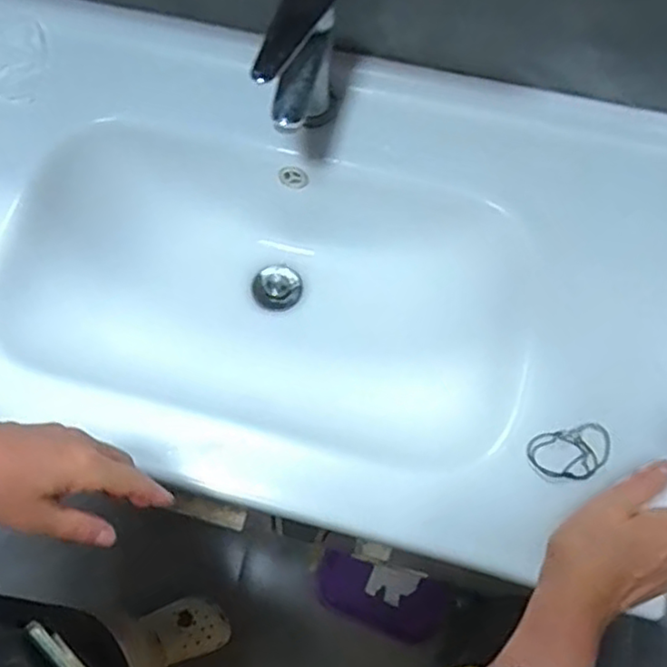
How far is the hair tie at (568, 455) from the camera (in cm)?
57.1
